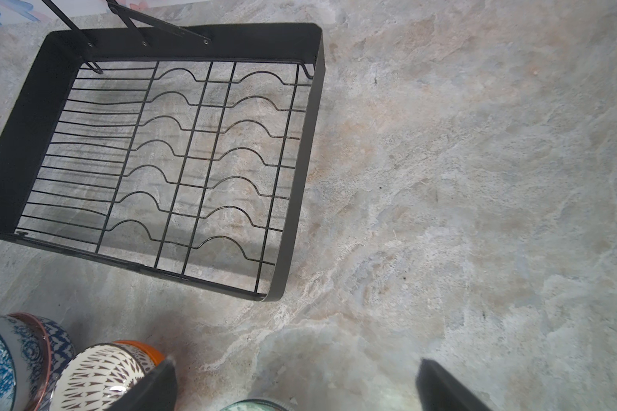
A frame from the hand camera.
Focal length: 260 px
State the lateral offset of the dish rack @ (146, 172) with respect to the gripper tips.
Left: 20.9 centimeters
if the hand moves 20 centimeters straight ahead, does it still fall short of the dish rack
Yes
